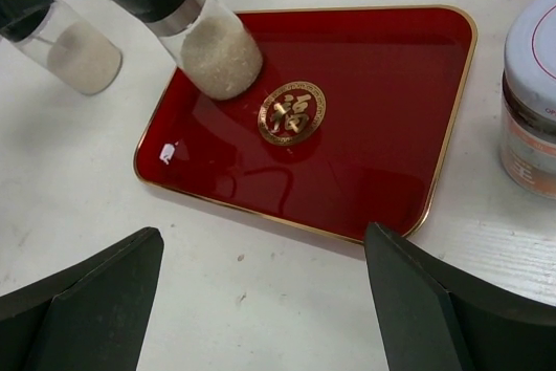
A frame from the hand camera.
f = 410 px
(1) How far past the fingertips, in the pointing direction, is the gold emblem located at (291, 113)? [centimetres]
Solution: About 15.7 centimetres, forward only.
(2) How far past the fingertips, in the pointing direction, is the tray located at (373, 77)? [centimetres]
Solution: About 16.2 centimetres, forward only.
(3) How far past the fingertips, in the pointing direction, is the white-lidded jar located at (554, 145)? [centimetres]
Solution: About 3.6 centimetres, forward only.
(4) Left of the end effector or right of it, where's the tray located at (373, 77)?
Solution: Should be right.
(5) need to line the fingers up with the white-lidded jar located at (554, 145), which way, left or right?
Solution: Right for the white-lidded jar located at (554, 145).
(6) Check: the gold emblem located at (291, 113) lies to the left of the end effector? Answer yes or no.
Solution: No
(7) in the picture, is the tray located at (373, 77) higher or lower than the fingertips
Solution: The tray located at (373, 77) is higher in the picture.
